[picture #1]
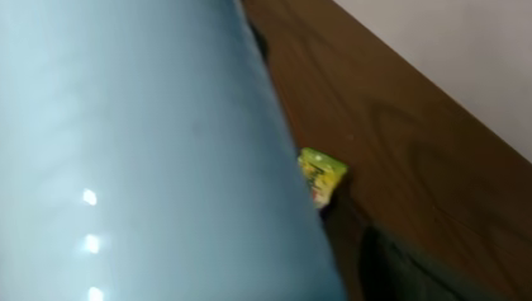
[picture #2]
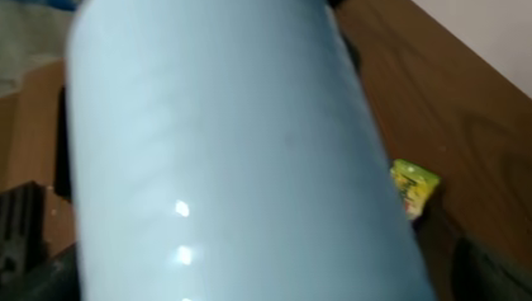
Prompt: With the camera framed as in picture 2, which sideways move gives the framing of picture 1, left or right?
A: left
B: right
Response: B: right

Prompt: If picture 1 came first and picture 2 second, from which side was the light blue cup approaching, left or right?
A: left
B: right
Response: A: left

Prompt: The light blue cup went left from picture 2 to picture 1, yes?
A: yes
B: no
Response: A: yes

